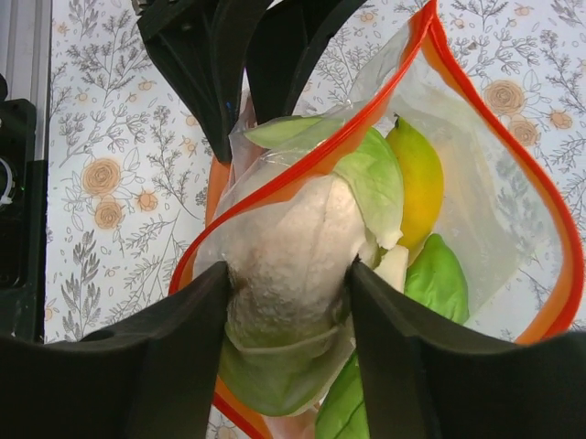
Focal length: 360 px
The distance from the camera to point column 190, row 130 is 14.2 inches.
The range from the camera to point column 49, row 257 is 13.2 inches.
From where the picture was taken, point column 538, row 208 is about 12.7 inches away.
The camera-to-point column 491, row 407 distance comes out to 1.9 inches.
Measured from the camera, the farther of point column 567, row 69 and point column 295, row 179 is point column 567, row 69.
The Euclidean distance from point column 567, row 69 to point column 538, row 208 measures 6.0 inches.
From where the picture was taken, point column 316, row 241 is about 5.2 inches away.
